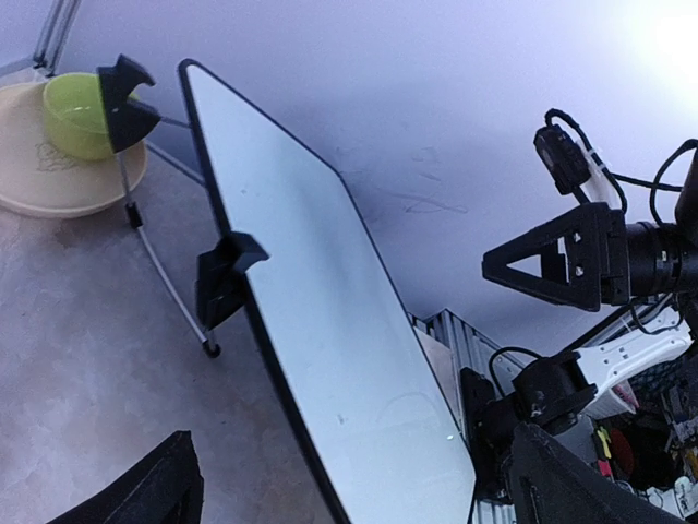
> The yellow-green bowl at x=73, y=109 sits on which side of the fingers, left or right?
left
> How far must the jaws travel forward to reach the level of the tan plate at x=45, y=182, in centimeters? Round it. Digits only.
20
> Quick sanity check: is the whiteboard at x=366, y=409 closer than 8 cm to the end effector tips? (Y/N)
N
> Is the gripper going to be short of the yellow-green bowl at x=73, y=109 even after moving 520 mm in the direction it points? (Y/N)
N
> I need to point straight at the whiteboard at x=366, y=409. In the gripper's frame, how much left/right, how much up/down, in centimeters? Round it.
right: 1 / down: 9
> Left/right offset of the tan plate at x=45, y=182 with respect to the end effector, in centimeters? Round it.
left: 27
